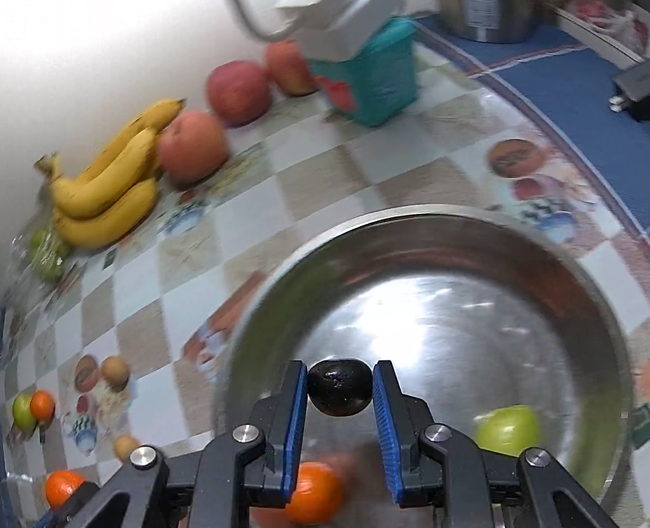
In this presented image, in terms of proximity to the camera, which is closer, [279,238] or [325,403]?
[325,403]

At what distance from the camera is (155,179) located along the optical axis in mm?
322

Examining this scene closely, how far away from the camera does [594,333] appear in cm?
13.5

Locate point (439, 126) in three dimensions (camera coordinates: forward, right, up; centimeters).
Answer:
(26.0, 9.7, 12.0)

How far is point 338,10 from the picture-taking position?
0.575 ft

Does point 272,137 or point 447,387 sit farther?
point 272,137

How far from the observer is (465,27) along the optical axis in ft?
1.005

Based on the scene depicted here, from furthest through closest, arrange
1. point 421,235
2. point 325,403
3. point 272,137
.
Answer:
point 272,137, point 421,235, point 325,403

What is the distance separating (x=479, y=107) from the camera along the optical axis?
25.6 cm

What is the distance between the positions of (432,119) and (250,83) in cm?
18.7

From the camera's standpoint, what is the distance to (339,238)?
0.201m

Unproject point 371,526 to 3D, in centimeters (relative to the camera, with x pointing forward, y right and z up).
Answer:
(14.7, 2.5, -15.0)

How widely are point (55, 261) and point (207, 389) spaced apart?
0.315 meters

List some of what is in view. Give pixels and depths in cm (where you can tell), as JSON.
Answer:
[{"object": "teal box", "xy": [371, 73], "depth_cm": 23.0}, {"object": "green fruit", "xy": [507, 429], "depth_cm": 12.4}, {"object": "small dark fruit", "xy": [339, 387], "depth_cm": 12.0}, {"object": "black adapter", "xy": [644, 82]}, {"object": "steel bowl", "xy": [595, 295], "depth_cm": 13.5}]

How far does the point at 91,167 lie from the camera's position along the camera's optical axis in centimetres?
31.9

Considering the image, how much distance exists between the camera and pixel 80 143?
354mm

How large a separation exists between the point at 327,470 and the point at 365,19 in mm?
287

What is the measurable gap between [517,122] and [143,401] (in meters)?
0.395
